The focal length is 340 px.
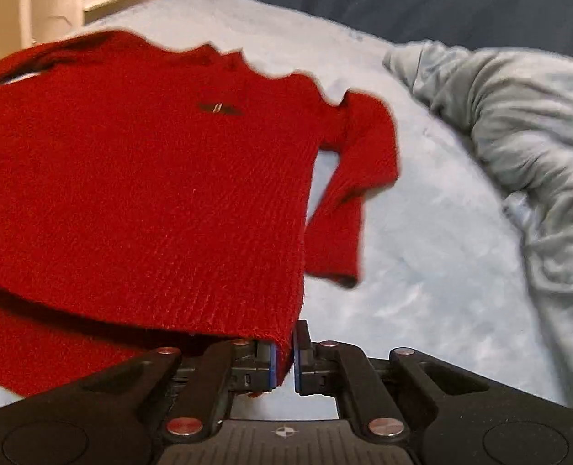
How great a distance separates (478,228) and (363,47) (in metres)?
0.747

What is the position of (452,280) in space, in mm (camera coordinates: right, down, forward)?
(198, 55, 372)

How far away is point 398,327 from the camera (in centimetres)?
31.3

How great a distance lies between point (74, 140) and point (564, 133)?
2.260ft

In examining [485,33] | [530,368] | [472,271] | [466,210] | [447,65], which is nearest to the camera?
[530,368]

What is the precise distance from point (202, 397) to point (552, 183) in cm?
54.8

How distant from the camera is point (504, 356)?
31.5 centimetres

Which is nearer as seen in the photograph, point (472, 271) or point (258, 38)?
point (472, 271)

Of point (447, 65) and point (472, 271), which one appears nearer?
point (472, 271)

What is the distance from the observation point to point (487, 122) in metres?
0.549

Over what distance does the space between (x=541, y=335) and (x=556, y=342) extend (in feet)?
0.088

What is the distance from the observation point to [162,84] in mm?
456

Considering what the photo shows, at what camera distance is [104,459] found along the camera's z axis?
42 mm

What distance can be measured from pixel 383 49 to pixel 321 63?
0.387 metres

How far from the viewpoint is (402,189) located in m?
0.465

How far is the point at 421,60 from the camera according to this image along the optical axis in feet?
2.493

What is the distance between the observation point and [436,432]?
5.2 centimetres

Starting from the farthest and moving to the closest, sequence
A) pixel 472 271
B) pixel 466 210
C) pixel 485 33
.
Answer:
1. pixel 485 33
2. pixel 466 210
3. pixel 472 271

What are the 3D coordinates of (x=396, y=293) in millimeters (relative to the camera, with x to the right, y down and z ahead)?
(114, 63, 339)

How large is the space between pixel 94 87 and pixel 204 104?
17.1cm

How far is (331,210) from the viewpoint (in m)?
0.378

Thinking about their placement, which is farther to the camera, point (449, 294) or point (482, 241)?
point (482, 241)

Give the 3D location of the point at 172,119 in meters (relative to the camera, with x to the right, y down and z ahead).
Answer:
(-0.144, -0.145, 0.402)
